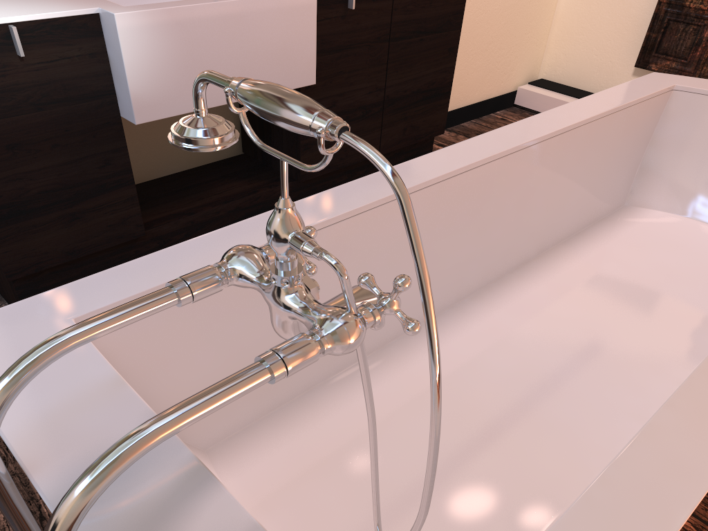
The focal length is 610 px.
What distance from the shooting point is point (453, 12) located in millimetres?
2370

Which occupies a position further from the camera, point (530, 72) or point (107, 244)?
point (530, 72)

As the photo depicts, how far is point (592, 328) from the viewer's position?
1.47 metres

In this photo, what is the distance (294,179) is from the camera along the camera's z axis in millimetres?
2269

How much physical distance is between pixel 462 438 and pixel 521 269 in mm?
642

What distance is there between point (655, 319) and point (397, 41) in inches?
53.2

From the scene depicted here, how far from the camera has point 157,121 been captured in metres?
2.15

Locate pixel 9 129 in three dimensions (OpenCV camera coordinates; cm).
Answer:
(-83, -39, 147)

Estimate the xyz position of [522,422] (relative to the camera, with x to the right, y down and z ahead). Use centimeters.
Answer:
(34, 26, 122)

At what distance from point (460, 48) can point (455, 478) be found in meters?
2.56

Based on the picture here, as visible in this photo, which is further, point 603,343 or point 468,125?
point 468,125

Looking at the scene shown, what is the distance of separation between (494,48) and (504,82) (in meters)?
0.28

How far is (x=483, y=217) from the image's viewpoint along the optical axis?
147cm

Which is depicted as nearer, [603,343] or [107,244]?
[603,343]

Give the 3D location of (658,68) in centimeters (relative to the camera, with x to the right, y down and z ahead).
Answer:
(159, -116, 320)

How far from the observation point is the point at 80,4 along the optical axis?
4.91ft

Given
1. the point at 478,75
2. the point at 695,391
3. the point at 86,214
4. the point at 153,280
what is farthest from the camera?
the point at 478,75

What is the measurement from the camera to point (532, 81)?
12.1 ft

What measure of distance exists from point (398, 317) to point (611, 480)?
29cm

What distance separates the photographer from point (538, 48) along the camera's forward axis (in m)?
3.61

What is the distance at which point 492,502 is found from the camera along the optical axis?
1076 mm

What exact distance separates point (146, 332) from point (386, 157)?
180cm

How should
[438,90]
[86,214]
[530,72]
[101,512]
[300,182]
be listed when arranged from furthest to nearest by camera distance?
[530,72] > [438,90] > [300,182] > [86,214] > [101,512]
